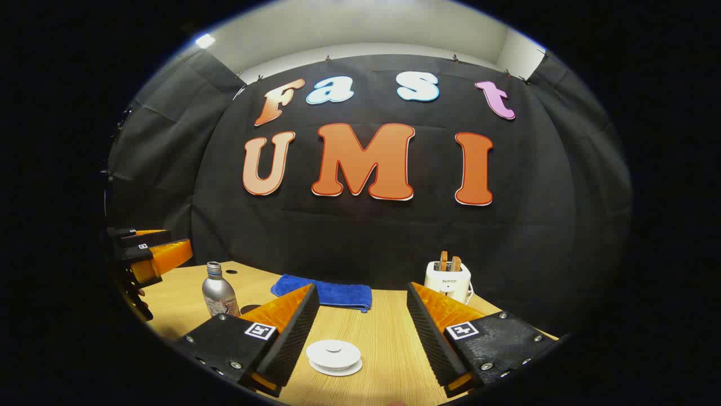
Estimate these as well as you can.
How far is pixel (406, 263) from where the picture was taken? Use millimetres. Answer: 585 mm
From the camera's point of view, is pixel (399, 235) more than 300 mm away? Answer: yes
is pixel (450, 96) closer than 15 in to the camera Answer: no
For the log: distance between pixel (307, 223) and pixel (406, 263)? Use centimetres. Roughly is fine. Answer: 39 cm
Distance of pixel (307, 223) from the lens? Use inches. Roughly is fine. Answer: 25 in
